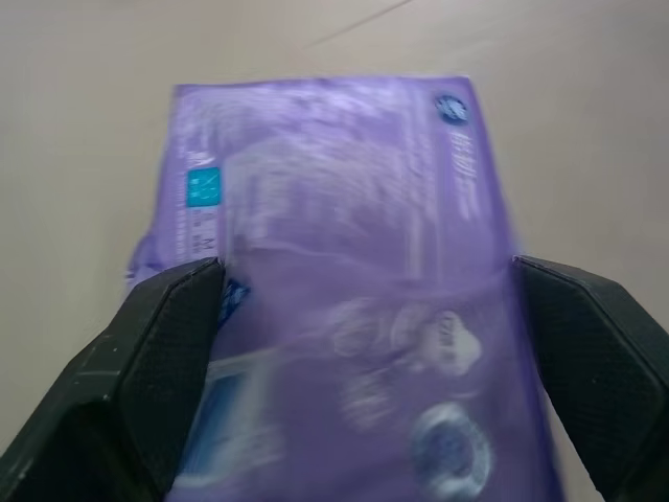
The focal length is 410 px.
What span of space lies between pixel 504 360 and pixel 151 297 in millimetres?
73

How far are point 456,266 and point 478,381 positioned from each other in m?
0.026

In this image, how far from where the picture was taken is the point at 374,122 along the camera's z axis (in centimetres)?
11.5

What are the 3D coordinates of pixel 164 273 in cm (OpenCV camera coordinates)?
(-3.4, 0.4, 8.2)

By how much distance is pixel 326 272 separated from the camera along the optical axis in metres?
0.095

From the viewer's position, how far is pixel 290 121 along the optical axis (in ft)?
0.376

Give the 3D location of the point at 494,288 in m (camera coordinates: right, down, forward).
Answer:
(0.037, 0.008, 0.096)

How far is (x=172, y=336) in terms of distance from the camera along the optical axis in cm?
7.2

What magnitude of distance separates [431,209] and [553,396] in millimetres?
50

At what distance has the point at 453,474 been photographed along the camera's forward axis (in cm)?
8.1

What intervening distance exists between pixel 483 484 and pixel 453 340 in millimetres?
29

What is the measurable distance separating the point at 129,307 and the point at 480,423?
0.071m

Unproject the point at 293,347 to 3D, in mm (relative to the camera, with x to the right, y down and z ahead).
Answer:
(-9, 20, 88)

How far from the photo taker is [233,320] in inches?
3.70

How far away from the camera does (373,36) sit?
0.730 ft

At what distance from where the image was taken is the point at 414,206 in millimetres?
104

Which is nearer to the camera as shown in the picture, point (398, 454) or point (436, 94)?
point (398, 454)

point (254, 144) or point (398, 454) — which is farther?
point (254, 144)

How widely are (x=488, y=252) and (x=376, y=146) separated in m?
0.040

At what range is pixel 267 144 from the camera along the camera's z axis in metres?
0.112
